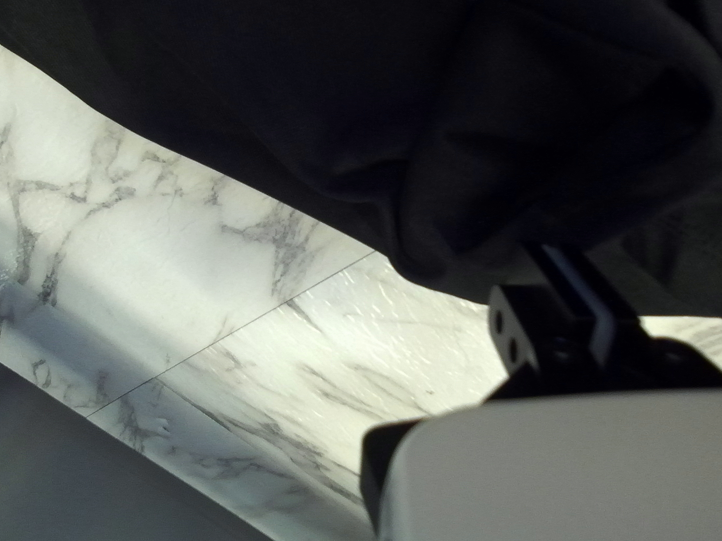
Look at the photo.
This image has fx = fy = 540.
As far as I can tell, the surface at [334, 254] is 26.3 cm from the camera.
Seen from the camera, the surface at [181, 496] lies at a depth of 55.7 cm.
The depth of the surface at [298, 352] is 32.9 cm.
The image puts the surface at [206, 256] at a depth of 29.0 cm.
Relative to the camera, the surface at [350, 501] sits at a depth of 46.3 cm.
